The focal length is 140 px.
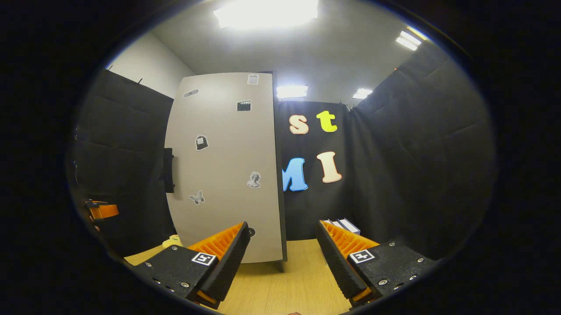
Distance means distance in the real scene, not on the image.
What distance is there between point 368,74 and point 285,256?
2957mm

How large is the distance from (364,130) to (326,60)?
1.647 m

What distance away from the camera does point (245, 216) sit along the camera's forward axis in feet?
1.204

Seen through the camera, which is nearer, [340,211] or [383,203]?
[383,203]

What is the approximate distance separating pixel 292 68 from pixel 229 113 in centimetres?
227.4

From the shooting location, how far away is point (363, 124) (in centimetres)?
101.8

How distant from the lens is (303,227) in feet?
3.100

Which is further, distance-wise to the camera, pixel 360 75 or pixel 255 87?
pixel 360 75

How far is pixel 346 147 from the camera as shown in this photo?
3.695ft

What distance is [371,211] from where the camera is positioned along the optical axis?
30.47 inches

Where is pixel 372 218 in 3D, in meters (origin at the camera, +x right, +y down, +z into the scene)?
(0.641, 0.452, 0.741)

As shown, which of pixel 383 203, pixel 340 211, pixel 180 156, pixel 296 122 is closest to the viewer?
pixel 180 156

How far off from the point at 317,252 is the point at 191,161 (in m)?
0.754

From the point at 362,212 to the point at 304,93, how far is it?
2781 mm

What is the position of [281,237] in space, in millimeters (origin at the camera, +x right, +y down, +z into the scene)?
(3, 277, 386)

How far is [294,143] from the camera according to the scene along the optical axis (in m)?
1.167

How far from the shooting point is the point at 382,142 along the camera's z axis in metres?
0.786

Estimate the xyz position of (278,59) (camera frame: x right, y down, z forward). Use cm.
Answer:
(-2.2, -185.5, 170.4)

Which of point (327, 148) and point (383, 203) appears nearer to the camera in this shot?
point (383, 203)

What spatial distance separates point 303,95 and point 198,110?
2.892m

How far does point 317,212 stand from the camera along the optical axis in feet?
3.190

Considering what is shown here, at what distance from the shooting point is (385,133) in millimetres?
742

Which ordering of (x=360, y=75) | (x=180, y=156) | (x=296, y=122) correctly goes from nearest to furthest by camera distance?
(x=180, y=156), (x=296, y=122), (x=360, y=75)
